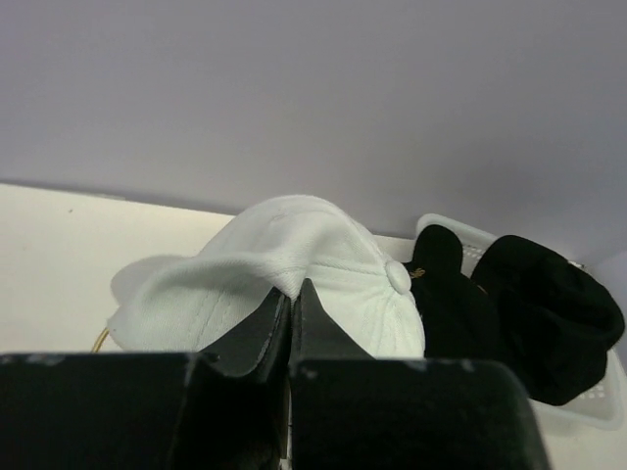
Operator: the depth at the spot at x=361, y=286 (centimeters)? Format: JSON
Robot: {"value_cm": 16.1}
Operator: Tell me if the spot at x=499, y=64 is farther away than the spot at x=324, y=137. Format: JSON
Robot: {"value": false}
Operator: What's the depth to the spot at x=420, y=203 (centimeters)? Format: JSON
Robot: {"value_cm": 63.8}
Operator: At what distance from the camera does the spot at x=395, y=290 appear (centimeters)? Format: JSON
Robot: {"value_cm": 16.7}
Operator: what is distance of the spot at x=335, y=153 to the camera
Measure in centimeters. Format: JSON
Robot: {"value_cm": 52.6}
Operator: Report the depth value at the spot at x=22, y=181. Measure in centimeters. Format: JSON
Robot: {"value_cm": 55.2}
